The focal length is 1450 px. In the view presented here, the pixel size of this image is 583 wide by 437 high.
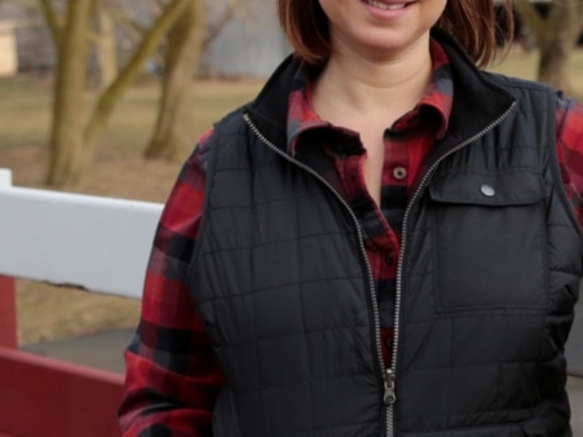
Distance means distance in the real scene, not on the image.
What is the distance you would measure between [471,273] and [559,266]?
0.11 metres

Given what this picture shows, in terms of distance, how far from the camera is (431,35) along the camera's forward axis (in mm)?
2003

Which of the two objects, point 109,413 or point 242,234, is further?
point 109,413

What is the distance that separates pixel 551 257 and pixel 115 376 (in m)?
1.23

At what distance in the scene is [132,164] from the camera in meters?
20.7

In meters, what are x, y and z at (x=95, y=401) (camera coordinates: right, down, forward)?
(-0.36, 0.33, 2.74)

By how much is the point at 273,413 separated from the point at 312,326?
0.12 metres

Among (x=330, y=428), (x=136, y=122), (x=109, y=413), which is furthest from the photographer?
(x=136, y=122)

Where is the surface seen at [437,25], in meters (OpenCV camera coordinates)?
(0.21, -0.27, 2.05)

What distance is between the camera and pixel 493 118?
1.81m

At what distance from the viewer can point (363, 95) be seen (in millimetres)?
1941

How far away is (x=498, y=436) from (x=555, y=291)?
185 millimetres

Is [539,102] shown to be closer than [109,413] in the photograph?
Yes

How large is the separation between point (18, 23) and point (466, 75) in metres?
55.8

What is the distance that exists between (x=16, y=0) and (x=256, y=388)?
93.3ft

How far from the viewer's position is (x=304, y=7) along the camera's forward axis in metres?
2.01

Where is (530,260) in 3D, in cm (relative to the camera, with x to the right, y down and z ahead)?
(29, 5, 173)

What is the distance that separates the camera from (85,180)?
1846 centimetres

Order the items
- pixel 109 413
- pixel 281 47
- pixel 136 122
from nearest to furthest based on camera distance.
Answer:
1. pixel 109 413
2. pixel 136 122
3. pixel 281 47

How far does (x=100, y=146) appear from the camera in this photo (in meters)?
24.2

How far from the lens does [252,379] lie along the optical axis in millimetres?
1788

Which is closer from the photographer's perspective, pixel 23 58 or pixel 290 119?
pixel 290 119

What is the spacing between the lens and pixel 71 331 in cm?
939
